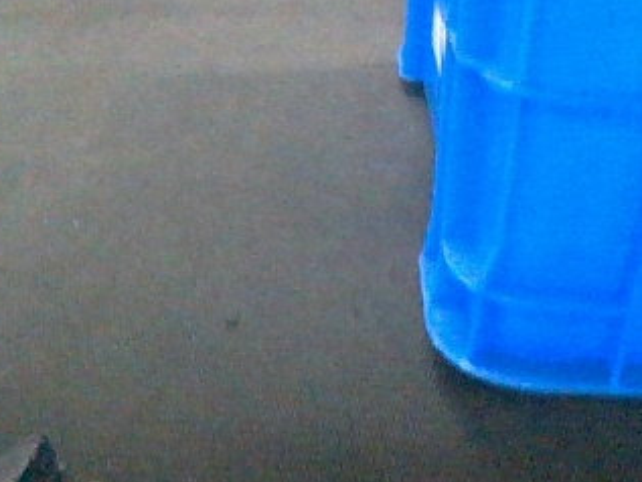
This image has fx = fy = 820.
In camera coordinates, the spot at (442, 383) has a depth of 24.1 cm.
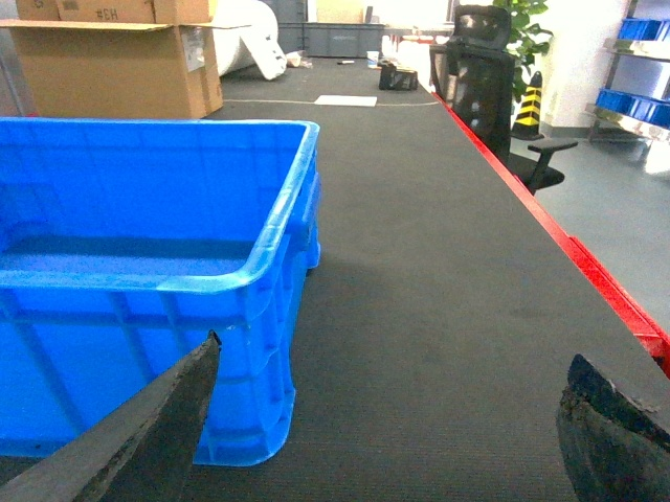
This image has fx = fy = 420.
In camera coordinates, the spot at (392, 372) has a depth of 38.2 cm.
